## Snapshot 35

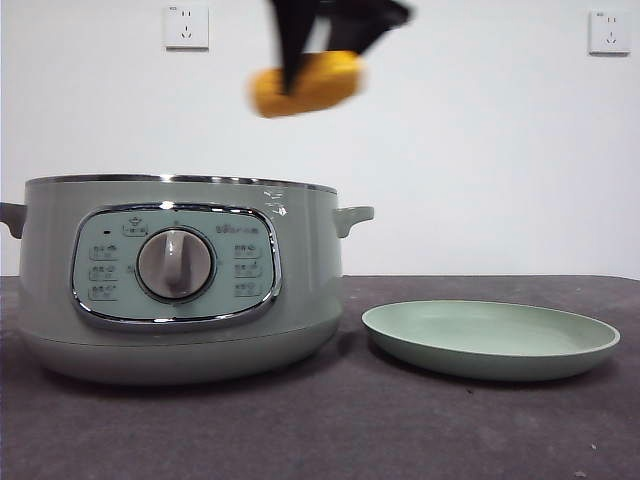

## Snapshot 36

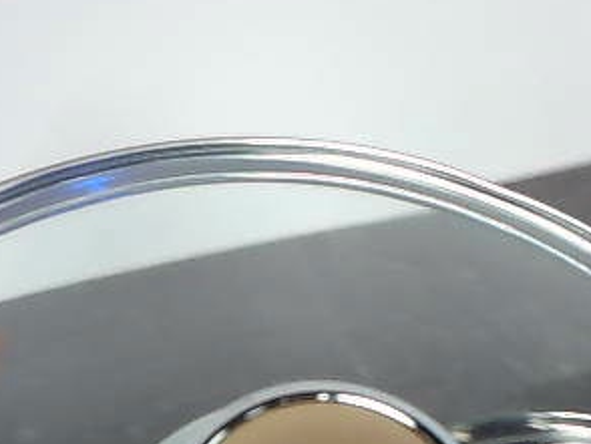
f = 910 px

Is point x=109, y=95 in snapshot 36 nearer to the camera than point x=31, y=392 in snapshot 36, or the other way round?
Point x=31, y=392 in snapshot 36.
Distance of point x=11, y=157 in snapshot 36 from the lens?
0.779 metres.
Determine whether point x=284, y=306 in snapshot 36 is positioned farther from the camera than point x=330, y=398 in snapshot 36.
Yes.
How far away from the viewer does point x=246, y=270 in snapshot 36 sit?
0.767 metres.
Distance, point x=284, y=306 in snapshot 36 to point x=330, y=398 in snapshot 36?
0.603 metres.
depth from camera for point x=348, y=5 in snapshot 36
0.793 metres.
